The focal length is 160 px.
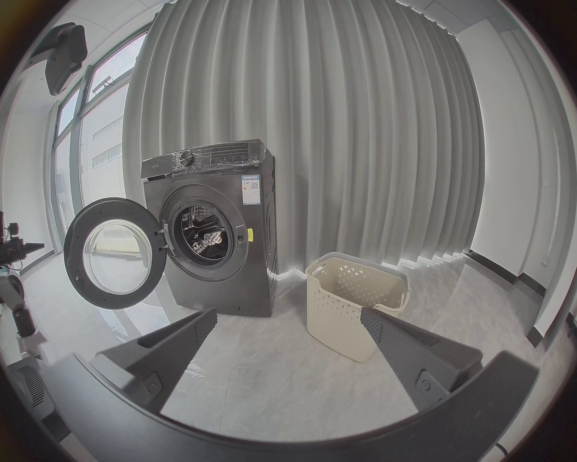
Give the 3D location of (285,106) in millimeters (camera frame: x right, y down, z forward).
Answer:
(-19, -774, 812)

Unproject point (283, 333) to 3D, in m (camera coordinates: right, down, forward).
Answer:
(-0.026, 0.500, 0.676)

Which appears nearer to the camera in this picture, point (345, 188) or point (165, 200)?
point (165, 200)

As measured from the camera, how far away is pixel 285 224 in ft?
3.515

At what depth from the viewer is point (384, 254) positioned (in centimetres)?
116.9

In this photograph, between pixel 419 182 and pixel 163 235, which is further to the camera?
pixel 419 182

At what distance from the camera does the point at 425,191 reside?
96.9 centimetres

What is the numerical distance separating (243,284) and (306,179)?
71.3 cm

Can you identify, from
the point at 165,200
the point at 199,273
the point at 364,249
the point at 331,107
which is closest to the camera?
the point at 165,200

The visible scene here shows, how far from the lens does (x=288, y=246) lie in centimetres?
113.1

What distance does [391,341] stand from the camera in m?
0.066

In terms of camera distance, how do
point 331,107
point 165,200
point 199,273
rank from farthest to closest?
point 331,107 → point 199,273 → point 165,200

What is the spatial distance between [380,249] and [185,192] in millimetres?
1328

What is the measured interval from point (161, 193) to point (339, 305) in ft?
2.810

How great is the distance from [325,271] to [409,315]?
62.3cm

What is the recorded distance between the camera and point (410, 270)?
1.135 meters

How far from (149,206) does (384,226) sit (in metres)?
1.475

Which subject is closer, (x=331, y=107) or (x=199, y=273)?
(x=199, y=273)

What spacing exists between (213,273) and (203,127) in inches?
36.92

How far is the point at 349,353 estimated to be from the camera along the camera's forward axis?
20.36 inches

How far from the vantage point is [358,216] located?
3.449 feet

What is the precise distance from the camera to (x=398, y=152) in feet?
2.894

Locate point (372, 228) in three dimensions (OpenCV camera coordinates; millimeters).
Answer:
(623, -19, 1078)
